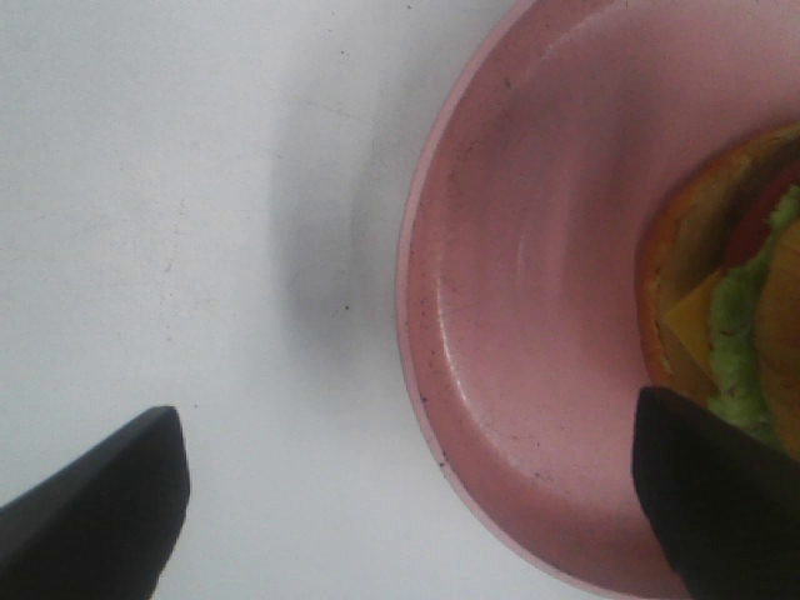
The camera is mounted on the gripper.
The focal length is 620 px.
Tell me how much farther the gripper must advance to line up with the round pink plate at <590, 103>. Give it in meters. Around 0.093 m.
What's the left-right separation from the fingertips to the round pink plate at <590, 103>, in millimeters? Right: 52 mm.
